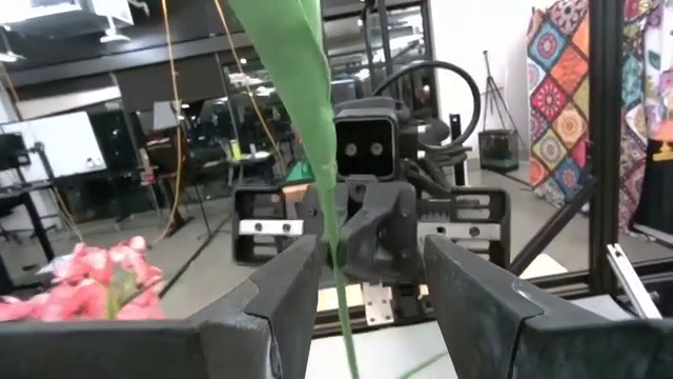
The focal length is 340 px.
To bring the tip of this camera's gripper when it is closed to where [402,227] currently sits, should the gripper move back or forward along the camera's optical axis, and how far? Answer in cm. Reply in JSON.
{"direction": "forward", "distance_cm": 8.7}

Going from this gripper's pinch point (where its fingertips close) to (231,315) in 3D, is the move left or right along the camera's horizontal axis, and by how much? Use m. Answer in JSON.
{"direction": "left", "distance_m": 0.029}

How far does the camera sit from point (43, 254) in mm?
3696

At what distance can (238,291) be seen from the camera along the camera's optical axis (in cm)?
7.0

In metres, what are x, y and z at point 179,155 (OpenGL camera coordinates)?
(-1.821, 0.426, -3.844)

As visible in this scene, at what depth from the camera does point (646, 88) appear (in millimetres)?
2231

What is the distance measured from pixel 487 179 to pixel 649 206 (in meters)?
2.035

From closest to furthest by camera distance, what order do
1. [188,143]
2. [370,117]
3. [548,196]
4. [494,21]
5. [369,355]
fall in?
1. [370,117]
2. [369,355]
3. [548,196]
4. [188,143]
5. [494,21]

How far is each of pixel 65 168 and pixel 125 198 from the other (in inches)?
29.74

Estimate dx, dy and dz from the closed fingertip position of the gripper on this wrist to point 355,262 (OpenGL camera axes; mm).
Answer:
(-3, -13, -46)

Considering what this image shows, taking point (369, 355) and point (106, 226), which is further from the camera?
point (106, 226)

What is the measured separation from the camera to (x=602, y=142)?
0.562m

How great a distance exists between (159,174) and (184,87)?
4.128 feet

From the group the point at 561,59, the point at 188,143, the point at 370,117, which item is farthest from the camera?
the point at 188,143

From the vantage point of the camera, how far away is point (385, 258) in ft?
0.610

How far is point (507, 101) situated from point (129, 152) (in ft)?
16.904

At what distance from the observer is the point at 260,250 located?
0.794ft

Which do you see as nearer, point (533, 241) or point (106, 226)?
point (533, 241)

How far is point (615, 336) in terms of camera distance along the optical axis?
40 mm

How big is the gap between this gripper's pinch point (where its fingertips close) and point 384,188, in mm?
103

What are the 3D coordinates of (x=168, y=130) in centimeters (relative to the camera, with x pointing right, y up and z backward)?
(-205.3, 75.4, -406.2)

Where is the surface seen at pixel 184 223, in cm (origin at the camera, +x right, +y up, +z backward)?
(-207.6, -41.1, -453.2)

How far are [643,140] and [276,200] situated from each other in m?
3.025

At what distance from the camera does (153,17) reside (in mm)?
4322

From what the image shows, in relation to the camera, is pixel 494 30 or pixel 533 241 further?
pixel 494 30

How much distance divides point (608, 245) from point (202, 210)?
4.575 meters

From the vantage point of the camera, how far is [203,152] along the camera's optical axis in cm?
402.4
